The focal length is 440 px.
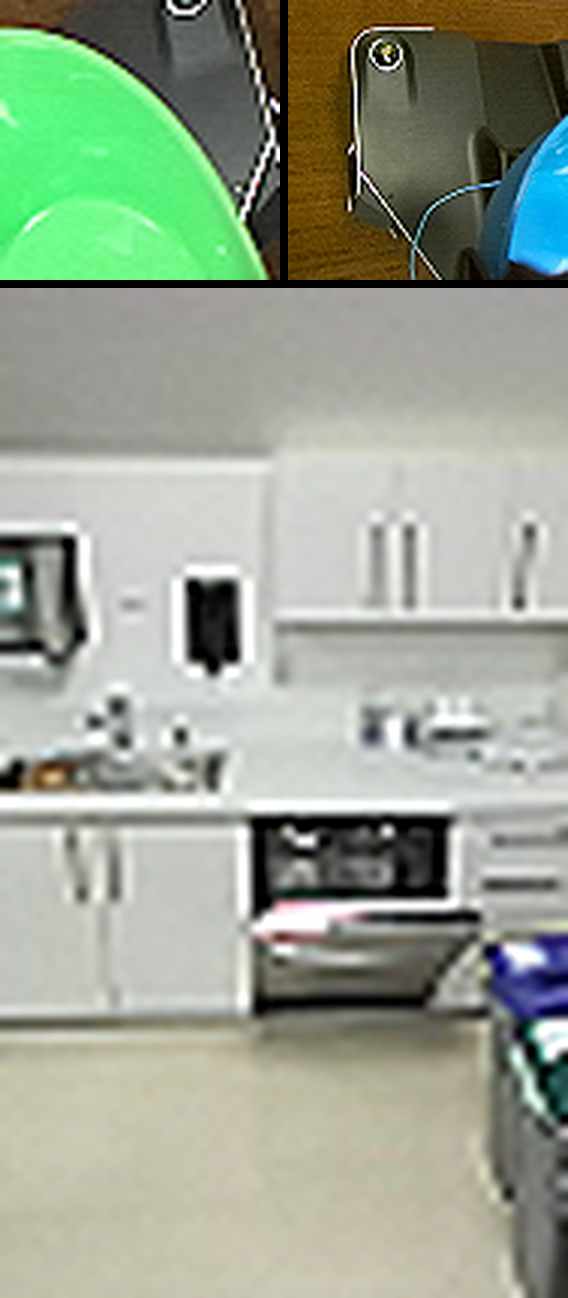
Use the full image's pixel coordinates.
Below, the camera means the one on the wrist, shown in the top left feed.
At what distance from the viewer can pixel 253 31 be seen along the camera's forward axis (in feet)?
1.62

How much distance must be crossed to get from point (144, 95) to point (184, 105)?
1.178 feet

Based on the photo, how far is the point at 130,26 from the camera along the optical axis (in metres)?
0.55

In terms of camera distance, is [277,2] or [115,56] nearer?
[115,56]

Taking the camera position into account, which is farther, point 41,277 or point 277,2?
point 277,2

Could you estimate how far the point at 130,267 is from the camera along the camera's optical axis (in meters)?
0.18

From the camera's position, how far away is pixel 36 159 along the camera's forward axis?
189 mm

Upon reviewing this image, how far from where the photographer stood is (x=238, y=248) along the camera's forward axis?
0.13 m

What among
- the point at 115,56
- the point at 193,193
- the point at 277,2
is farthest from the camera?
the point at 277,2

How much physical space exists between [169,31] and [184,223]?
39.7cm

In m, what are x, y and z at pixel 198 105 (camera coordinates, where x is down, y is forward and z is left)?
(-0.038, 0.493, -0.066)

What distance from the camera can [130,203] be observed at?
0.18m

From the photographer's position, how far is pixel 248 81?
47.4 centimetres

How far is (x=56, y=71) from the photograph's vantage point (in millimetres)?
166

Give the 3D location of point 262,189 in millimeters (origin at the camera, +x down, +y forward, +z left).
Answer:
(51, 452, -127)

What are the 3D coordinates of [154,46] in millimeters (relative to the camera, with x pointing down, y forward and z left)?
(-111, 529, -18)

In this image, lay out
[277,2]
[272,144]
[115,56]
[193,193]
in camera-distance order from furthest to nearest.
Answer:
1. [277,2]
2. [115,56]
3. [272,144]
4. [193,193]

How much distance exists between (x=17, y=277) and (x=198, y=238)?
3.42 inches

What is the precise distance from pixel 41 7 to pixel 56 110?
870mm

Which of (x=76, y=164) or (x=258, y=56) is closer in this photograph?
(x=76, y=164)

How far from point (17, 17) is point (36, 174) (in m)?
0.93

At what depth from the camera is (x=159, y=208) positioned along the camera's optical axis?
171mm

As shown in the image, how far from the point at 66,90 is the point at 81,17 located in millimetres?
440
